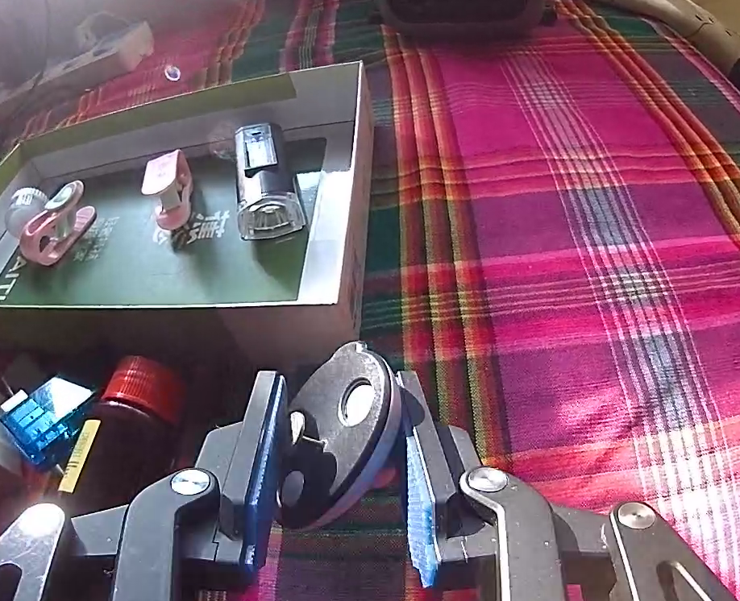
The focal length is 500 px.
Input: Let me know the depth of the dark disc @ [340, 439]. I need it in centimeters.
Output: 10.5
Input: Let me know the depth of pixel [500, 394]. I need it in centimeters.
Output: 15.1
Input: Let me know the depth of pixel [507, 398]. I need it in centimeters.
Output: 14.9
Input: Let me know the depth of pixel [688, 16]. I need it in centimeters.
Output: 28.5
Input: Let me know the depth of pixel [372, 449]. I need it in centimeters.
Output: 9.9
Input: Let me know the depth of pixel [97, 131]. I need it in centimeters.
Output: 25.8
